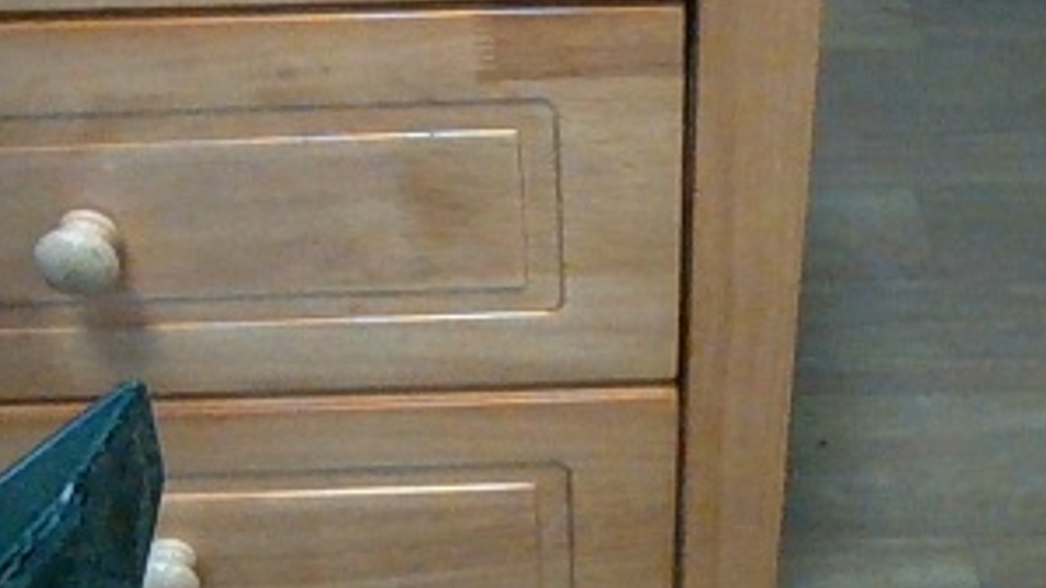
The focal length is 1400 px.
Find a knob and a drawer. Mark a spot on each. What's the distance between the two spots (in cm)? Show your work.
Knob: at (82, 257), depth ≈ 41.2 cm
Drawer: at (425, 197), depth ≈ 42.8 cm
Gap in the image plane ≈ 10.1 cm
Depth gap = 42.8 - 41.2 = 1.6 cm
Straight-line distance = √(gap in the image plane² + depth gap²) = √(10.1² + 1.6²) = 10.2 cm
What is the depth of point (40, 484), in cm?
8.5
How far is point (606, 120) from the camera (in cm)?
41.6
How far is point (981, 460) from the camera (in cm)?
77.5
